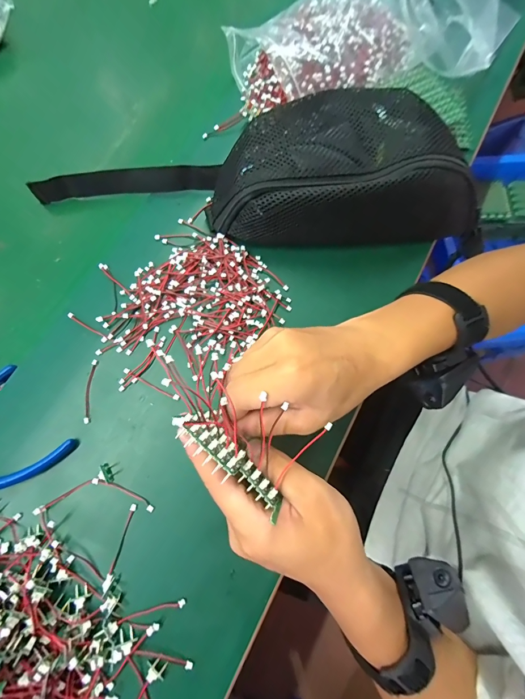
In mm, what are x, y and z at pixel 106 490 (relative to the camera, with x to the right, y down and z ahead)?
(-133, 120, 275)

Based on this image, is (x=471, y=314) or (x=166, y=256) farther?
(x=166, y=256)

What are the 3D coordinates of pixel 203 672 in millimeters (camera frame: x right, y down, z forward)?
(-45, 246, 246)

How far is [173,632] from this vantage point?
25.1 cm

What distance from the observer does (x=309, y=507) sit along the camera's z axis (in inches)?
7.75

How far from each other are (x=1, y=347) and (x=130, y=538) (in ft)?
0.722

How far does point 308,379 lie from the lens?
0.614 feet

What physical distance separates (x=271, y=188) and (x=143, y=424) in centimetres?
24.0

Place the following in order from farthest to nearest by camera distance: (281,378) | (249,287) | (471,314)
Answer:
1. (249,287)
2. (471,314)
3. (281,378)

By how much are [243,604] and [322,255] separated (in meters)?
0.324

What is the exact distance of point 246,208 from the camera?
0.298 m

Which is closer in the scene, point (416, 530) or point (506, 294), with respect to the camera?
point (506, 294)

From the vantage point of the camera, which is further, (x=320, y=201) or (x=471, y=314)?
(x=320, y=201)

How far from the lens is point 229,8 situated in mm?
884

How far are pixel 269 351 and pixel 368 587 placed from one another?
161mm

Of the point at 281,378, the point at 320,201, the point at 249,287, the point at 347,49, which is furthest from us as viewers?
the point at 347,49

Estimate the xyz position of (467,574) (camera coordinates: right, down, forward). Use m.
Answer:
(0.187, 0.205, 0.294)

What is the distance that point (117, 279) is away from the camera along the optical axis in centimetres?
32.3

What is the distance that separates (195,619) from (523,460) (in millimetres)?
309

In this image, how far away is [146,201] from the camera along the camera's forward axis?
348 millimetres

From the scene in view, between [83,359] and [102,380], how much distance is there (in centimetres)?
2.9

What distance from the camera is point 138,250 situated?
0.332 meters

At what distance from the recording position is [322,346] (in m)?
0.206
